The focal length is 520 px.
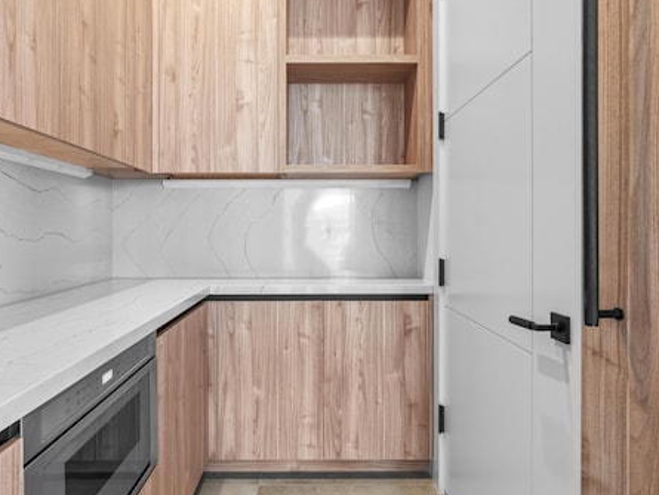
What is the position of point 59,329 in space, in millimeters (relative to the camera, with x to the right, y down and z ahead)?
(-681, 207, 1289)

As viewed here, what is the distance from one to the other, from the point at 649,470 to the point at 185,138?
2.06 meters

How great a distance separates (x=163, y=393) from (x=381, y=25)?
209 centimetres

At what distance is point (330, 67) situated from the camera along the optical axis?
96.8 inches

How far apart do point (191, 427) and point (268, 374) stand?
423 mm

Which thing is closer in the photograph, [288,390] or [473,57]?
[473,57]

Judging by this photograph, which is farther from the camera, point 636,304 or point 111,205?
point 111,205

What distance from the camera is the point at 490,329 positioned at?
5.57 feet

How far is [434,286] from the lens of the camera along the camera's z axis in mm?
2281

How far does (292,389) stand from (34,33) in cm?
168

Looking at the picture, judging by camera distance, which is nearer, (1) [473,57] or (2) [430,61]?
(1) [473,57]

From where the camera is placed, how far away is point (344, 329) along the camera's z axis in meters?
2.32

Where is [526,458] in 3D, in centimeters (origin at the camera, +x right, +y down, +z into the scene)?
(52, 56, 145)

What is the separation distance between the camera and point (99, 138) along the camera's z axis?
5.66 ft

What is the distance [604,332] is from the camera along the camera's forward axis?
112 centimetres

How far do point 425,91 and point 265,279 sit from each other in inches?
47.8

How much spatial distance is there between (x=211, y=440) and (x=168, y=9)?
1.95 meters

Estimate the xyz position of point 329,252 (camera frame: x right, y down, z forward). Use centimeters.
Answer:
(0, 3, 278)

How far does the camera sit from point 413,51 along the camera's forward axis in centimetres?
247

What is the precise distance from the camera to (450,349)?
2146mm

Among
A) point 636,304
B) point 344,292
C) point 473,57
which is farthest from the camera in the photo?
point 344,292

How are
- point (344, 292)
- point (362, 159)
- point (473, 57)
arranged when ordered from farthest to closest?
point (362, 159), point (344, 292), point (473, 57)

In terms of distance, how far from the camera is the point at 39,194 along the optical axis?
6.16 ft
